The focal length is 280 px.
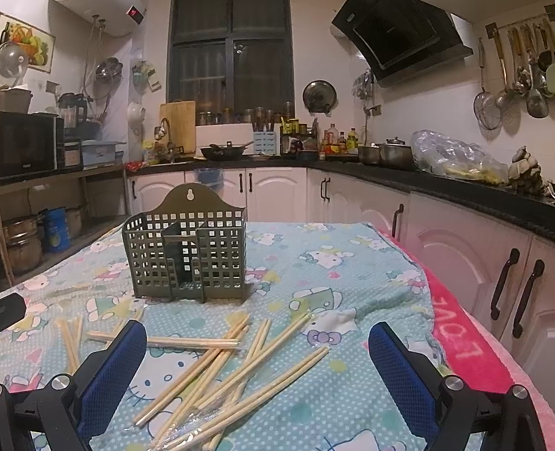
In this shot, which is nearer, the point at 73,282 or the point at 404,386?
the point at 404,386

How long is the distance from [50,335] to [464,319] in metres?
0.575

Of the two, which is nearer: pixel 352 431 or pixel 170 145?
pixel 352 431

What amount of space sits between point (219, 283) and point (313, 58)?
2421 millimetres

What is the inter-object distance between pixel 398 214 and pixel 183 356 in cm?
66.2

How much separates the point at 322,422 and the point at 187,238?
27.5 centimetres

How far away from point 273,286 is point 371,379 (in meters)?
0.222

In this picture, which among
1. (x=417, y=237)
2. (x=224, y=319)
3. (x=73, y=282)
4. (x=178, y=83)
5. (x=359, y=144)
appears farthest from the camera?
(x=178, y=83)

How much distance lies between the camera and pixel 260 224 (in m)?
0.799

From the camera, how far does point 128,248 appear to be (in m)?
0.352

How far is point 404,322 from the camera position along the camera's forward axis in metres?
0.314

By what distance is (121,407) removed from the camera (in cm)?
17.3

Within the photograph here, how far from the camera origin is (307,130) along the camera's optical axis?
223.4 centimetres

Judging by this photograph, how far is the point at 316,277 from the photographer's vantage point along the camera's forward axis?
1.482ft

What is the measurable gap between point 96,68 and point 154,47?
0.639 meters

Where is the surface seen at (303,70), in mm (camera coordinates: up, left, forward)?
(1390, -250, 2164)

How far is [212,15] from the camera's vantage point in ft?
6.780

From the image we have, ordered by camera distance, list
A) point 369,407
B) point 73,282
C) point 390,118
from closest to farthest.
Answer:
1. point 369,407
2. point 73,282
3. point 390,118

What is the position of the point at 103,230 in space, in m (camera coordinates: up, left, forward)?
(-0.012, 0.995, 1.348)

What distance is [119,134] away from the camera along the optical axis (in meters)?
1.820

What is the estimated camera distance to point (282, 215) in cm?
188.0

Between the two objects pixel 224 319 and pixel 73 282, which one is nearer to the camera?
pixel 224 319

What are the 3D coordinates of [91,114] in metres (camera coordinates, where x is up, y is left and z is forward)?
(0.891, 1.395, 1.624)
